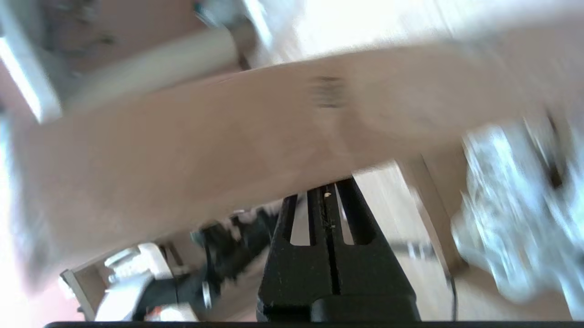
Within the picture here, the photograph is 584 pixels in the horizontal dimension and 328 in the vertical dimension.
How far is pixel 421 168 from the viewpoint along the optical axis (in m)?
0.507

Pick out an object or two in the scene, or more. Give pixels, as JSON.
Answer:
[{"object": "lid", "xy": [228, 137]}]
